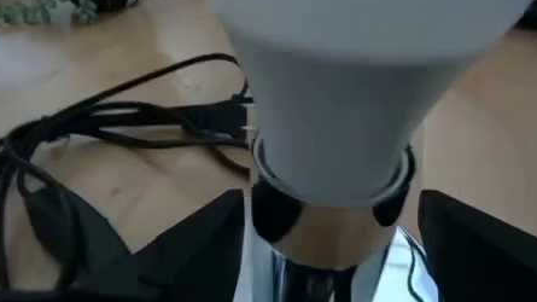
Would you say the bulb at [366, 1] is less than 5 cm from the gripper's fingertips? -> no
